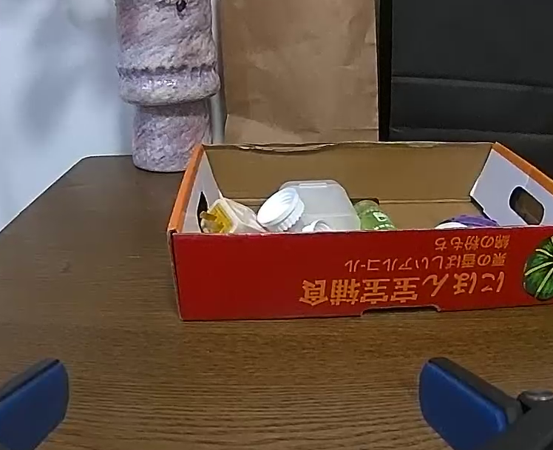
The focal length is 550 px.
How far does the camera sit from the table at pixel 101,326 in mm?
391 mm.
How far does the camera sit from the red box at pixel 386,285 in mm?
390 mm.
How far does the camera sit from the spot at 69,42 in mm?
765 mm.
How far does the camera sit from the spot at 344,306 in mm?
396 mm.
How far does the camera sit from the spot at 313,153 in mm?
584 mm.
